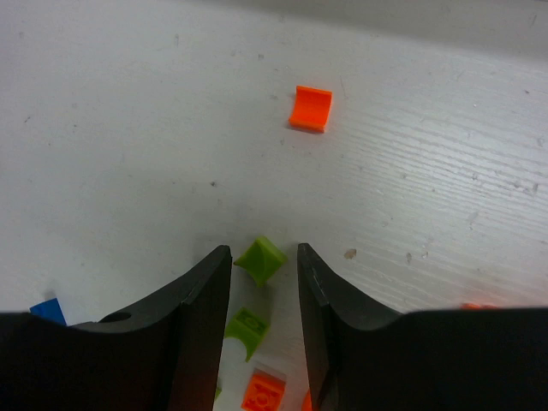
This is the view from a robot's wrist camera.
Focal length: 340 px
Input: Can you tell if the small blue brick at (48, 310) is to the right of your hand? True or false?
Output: False.
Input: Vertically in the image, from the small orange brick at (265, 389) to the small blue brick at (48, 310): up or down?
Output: up
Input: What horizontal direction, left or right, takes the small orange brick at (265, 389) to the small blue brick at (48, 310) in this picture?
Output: left
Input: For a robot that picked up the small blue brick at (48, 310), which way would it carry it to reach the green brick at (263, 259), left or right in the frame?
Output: right
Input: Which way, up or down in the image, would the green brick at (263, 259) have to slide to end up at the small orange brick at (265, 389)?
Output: down
